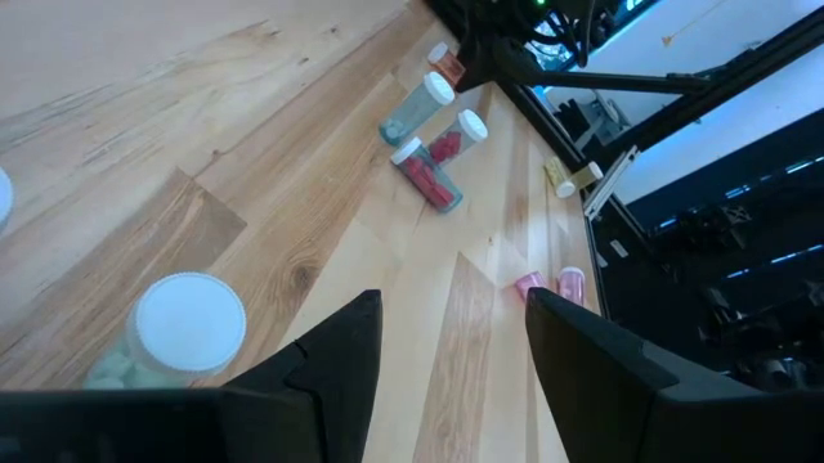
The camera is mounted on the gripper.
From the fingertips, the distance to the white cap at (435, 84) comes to 9 inches.
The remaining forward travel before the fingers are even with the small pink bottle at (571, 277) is 12 inches.
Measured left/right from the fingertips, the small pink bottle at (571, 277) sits 6 inches to the right.
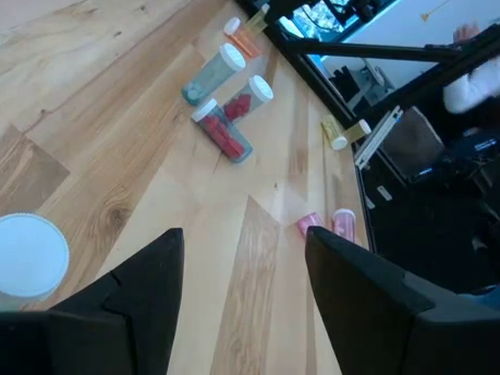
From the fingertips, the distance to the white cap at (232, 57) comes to 9 inches.
